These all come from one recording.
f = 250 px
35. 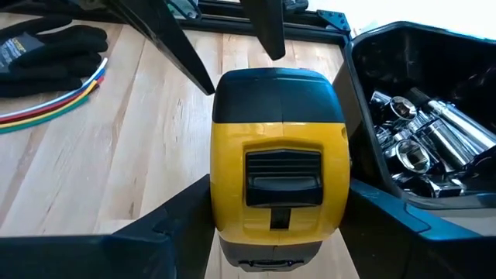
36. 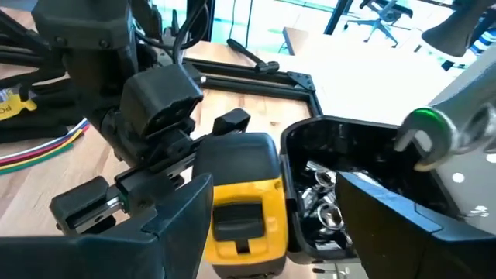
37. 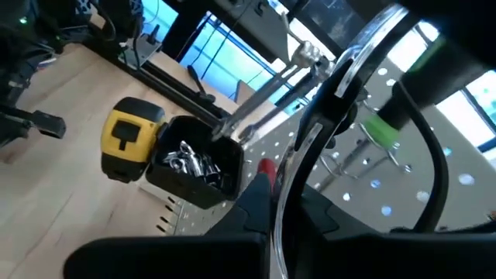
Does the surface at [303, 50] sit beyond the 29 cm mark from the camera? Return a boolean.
False
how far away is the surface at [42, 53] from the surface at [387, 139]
45 cm
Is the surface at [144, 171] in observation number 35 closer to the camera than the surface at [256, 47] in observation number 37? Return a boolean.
True
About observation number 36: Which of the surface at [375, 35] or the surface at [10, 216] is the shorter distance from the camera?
The surface at [10, 216]
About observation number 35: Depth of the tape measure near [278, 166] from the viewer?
8 cm
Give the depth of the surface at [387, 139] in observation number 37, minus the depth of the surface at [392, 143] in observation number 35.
4 cm
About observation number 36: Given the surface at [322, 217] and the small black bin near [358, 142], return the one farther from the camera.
The small black bin near [358, 142]
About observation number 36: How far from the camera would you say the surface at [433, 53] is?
152 cm
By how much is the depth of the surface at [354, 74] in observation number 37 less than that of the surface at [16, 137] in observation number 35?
24 cm
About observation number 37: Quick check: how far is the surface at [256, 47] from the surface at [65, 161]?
71 cm
